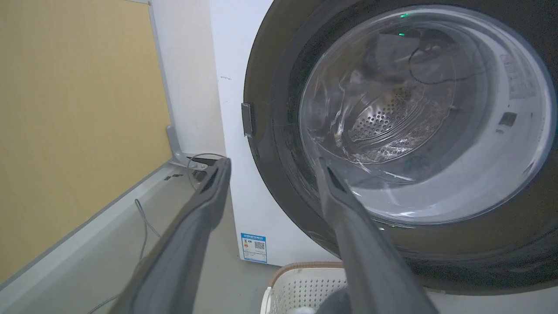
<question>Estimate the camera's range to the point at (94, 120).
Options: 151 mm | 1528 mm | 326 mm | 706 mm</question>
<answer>706 mm</answer>
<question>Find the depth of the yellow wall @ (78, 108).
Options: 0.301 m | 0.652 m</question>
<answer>0.652 m</answer>
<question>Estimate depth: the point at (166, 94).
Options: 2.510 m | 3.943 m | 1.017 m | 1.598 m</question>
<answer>1.017 m</answer>
